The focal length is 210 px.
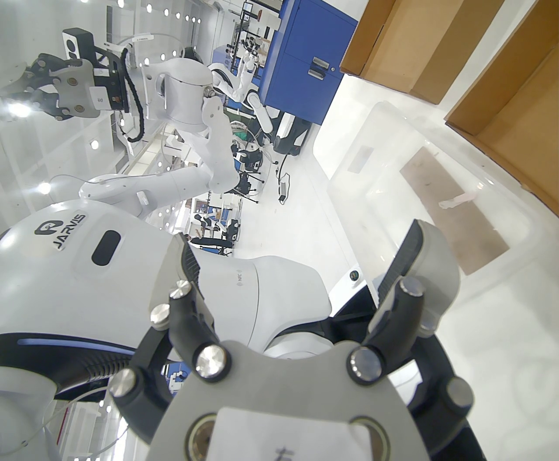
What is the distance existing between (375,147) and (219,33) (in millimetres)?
7203

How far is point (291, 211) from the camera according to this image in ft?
7.357

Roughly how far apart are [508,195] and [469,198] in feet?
0.152

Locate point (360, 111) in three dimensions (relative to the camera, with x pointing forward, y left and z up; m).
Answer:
(0.542, -0.192, 0.280)

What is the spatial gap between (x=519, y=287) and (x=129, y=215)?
0.574 metres

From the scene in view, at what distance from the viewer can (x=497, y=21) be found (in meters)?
0.268

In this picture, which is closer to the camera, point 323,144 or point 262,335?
point 262,335

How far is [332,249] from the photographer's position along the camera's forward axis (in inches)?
60.11

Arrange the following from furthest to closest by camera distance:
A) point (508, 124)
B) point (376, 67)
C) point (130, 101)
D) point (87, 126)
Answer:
1. point (87, 126)
2. point (376, 67)
3. point (130, 101)
4. point (508, 124)

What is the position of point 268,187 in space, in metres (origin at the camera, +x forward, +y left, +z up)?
(2.974, 0.232, 0.448)

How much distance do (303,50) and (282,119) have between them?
833 mm

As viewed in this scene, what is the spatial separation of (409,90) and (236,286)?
45.8 centimetres

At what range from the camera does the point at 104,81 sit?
26.4 cm

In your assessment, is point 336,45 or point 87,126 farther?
point 87,126

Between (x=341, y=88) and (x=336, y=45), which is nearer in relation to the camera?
(x=341, y=88)

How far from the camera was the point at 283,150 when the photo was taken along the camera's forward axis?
2062 millimetres

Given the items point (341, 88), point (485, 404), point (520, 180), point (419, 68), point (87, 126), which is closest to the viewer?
point (520, 180)

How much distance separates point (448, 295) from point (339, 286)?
3.473ft

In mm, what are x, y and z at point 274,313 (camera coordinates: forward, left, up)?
(419, 23, -190)

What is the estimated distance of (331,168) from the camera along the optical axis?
0.616m

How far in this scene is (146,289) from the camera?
1.002 feet

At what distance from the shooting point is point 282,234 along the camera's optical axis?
7.607 feet

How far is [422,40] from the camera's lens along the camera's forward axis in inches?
15.40
